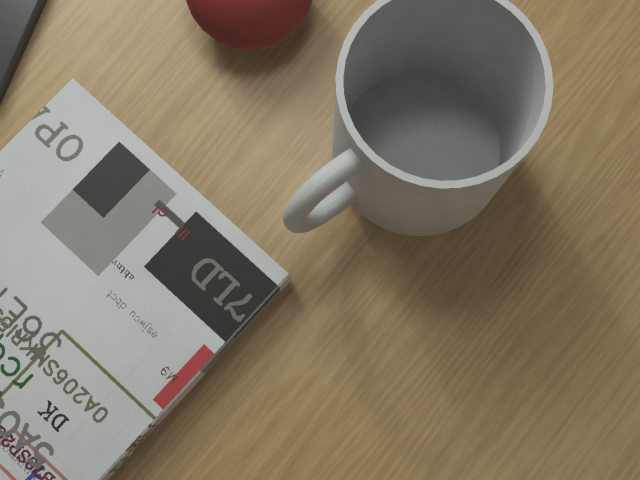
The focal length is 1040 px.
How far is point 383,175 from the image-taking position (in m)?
0.406

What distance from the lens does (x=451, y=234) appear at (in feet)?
1.646

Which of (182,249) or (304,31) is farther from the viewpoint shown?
(304,31)

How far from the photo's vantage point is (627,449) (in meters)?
0.485

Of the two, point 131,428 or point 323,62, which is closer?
point 131,428

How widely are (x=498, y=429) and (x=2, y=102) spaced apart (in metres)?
0.287

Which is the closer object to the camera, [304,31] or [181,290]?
[181,290]

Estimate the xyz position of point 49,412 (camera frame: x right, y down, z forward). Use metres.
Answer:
(-0.121, 0.077, 0.468)

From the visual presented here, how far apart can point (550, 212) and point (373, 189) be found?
0.361ft

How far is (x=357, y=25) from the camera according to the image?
0.407 m

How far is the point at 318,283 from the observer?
19.60 inches

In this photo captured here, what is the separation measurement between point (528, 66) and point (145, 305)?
19.9cm

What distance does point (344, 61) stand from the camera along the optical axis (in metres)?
0.405

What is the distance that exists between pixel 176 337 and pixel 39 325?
0.206ft

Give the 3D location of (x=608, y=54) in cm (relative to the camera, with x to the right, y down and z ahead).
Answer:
(14.3, -9.2, 51.7)

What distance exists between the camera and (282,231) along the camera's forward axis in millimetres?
502

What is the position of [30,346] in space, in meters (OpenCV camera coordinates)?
(-0.131, 0.048, 0.473)

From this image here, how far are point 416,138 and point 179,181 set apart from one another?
0.116 meters

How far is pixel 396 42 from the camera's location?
0.463m

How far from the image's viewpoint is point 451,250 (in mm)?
501

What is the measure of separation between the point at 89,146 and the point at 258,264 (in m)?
0.097
